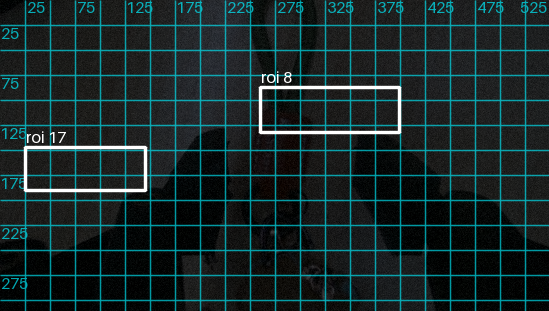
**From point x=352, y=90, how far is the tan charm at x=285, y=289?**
98 millimetres

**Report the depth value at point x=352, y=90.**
138 millimetres

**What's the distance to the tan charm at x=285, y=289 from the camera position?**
123 millimetres

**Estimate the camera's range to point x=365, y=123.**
138 millimetres

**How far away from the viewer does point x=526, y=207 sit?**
142 millimetres

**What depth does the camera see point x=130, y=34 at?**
133 millimetres

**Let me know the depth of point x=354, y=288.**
131 millimetres

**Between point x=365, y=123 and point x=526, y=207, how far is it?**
94 millimetres

